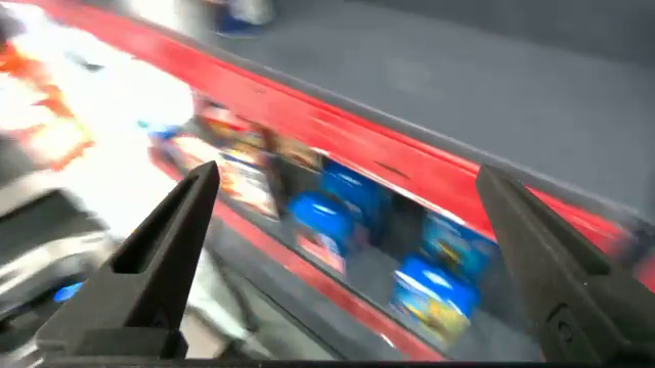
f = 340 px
Prompt: Compute the depth of the point at <153, 272> in camera coordinates. I need it in centimetres. Write numbers in words.
Response: Eight centimetres.

Prompt: Depth reading at the point at <312, 123> in centimetres? Write numbers in words.
Response: Twenty-six centimetres.

Prompt: What's farther from the viewpoint: the point at <304, 92> or the point at <264, 171>?
Response: The point at <264, 171>.

Prompt: how far away is the point at <304, 92> from the point at <264, 171>
I need it in centimetres. Write numbers in words.
Response: Thirty centimetres.

Prompt: Work out whether the point at <260, 185> or the point at <156, 54> is the more distant one.
Response: The point at <260, 185>.

Prompt: Let me know whether the point at <263, 89> is farther from the camera than 60 centimetres. Write 1 for yes and 0 for no.
Response: 0

